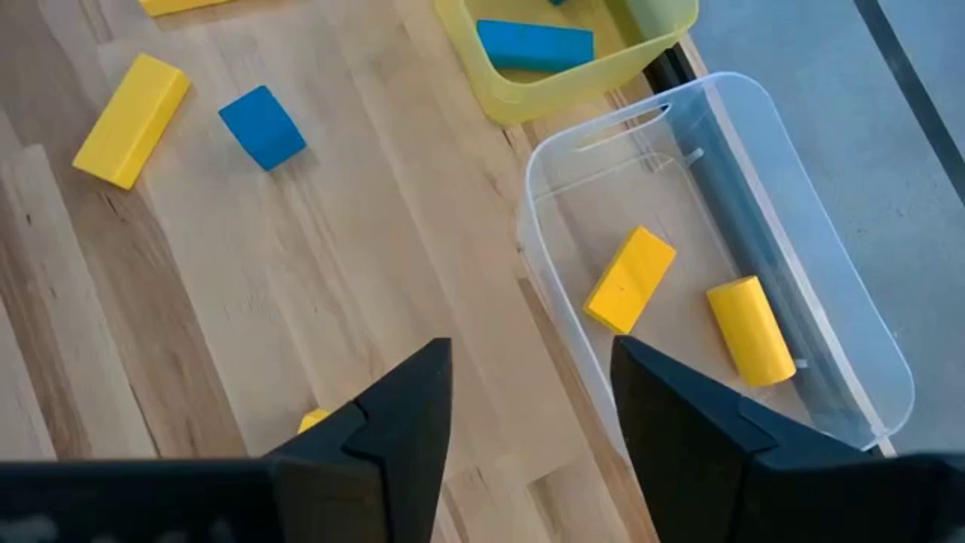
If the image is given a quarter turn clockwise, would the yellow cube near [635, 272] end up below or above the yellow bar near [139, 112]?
below
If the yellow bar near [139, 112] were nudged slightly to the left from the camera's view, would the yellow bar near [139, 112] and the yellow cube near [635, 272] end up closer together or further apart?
further apart
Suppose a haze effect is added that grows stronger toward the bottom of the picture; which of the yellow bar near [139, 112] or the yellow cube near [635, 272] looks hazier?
the yellow cube
